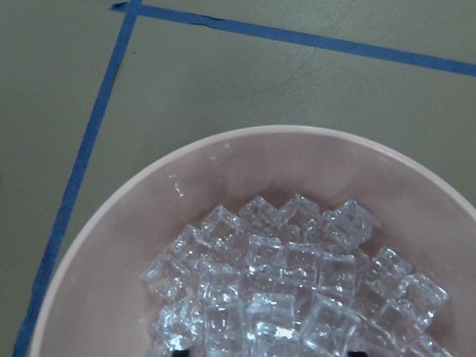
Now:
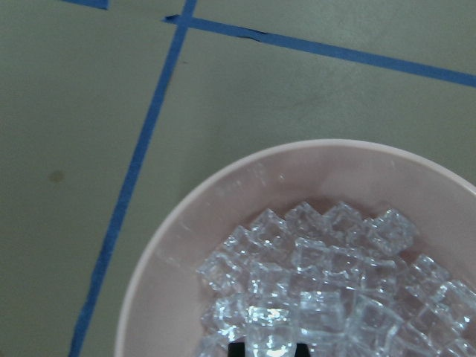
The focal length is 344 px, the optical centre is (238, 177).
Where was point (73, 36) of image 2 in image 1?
[14, 28]
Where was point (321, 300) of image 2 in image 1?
[275, 303]
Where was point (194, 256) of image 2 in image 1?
[135, 259]
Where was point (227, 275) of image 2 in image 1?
[176, 279]
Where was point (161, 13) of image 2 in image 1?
[108, 0]
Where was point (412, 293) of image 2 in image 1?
[373, 289]
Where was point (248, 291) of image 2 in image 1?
[198, 296]
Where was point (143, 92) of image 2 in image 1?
[90, 85]
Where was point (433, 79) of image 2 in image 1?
[396, 63]
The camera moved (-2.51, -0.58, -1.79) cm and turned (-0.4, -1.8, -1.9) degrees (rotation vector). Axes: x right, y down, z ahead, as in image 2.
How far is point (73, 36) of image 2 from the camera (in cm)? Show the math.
Same point in image 1: (14, 28)
Lens distortion: small
Without the rotation = (14, 28) rotated by (0.4, 1.8, 1.9) degrees = (33, 21)
Shift in x = 33 - 73 = -40 px
Pixels from centre = 33 - 238 = -205 px
Depth = (focal length · move right - pixels from centre · move ahead) / shift = (344 · (-2.51) - (-205) · (-1.79)) / (-40) = (-863.44 - 366.95) / (-40) = -1230.39 / (-40) = 30.8 cm
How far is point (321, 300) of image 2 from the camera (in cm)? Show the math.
Same point in image 1: (275, 303)
Lens distortion: small
Without the rotation = (275, 303) rotated by (0.4, 1.8, 1.9) degrees = (282, 302)
Shift in x = 282 - 321 = -39 px
Pixels from centre = 282 - 238 = 44 px
Depth = (focal length · move right - pixels from centre · move ahead) / shift = (344 · (-2.51) - 44 · (-1.79)) / (-39) = (-863.44 - (-78.76)) / (-39) = -784.68 / (-39) = 20.1 cm
